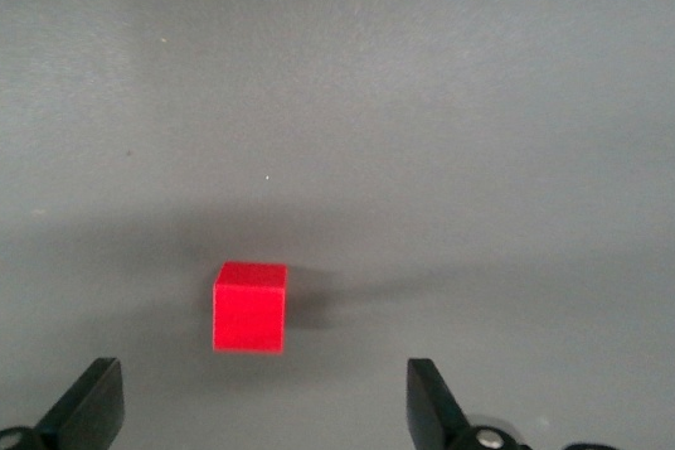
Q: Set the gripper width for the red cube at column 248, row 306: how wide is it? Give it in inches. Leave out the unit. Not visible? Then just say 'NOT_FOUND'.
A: 1.4
